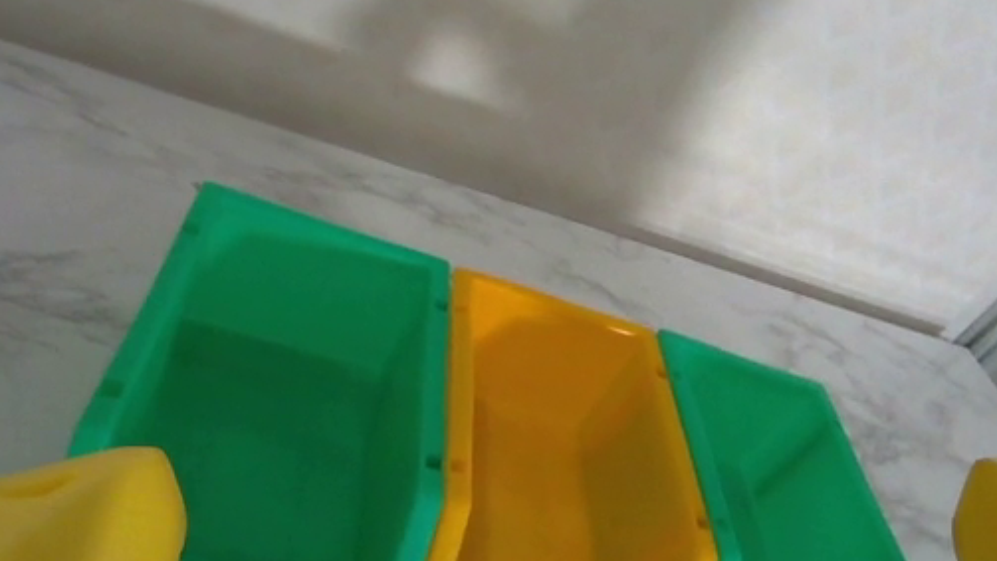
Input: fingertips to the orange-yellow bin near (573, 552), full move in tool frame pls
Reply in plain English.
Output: 0 cm to the right, 25 cm down and 19 cm forward in the gripper frame.
